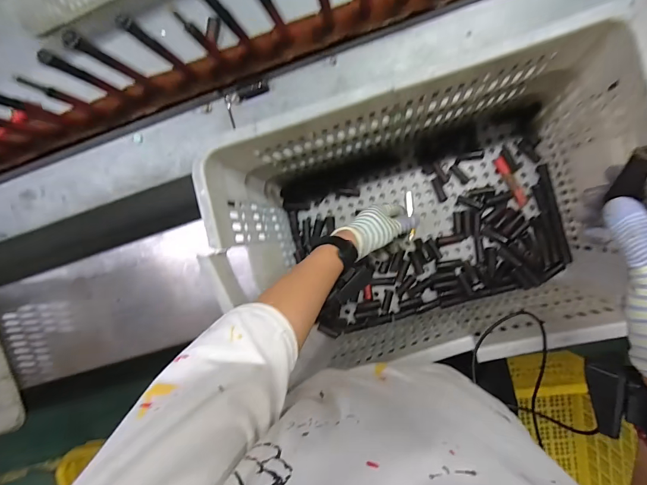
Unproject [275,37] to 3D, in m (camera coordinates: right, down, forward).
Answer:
(-0.061, -0.273, 0.497)

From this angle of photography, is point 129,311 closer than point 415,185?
No

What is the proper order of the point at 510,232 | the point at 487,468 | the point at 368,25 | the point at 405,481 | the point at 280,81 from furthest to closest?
1. the point at 510,232
2. the point at 280,81
3. the point at 368,25
4. the point at 487,468
5. the point at 405,481

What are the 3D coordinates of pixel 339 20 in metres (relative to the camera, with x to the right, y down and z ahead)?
(0.025, -0.294, 0.486)

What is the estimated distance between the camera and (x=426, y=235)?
663mm

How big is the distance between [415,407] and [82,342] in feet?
2.90

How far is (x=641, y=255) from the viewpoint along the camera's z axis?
0.23m

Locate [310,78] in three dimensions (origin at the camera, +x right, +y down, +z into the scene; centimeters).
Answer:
(-1.5, -24.0, 53.8)

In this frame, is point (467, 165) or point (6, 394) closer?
point (467, 165)

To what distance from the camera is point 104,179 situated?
599mm

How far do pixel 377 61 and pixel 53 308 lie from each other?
3.124 ft

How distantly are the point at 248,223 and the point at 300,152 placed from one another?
0.13 meters

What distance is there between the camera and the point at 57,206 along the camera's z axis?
62.4 centimetres

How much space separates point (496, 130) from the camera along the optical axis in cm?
63.2

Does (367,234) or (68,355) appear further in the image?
(68,355)

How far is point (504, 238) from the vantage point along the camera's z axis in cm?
62.3

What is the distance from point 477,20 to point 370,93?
0.21 meters

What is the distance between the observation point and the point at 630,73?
0.37 meters

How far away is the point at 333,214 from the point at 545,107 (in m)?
0.41

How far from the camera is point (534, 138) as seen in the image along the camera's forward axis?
612 millimetres

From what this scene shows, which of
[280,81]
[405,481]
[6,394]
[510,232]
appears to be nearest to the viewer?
[405,481]

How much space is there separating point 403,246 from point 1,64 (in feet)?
2.32

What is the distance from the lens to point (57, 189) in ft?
2.05
